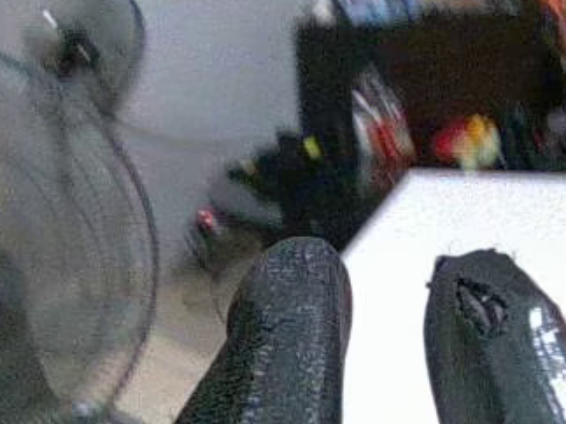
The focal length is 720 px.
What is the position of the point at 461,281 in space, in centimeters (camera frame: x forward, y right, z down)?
(7.8, 2.0, 0.8)

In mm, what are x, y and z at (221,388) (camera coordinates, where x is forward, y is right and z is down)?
(68, -6, 17)

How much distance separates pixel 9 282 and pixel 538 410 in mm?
713

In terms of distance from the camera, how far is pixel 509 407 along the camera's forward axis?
2.50 inches

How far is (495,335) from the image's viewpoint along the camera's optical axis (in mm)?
70

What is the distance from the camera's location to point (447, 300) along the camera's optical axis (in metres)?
0.08

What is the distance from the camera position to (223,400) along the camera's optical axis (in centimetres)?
6.6

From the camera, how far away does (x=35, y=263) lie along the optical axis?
0.72 metres

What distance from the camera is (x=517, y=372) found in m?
0.07

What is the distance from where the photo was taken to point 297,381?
6.7 centimetres

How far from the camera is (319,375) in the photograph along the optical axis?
6.8 centimetres

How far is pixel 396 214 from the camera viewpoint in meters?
0.83

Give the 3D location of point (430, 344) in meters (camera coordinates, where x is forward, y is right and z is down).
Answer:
(0.091, 0.019, 0.017)
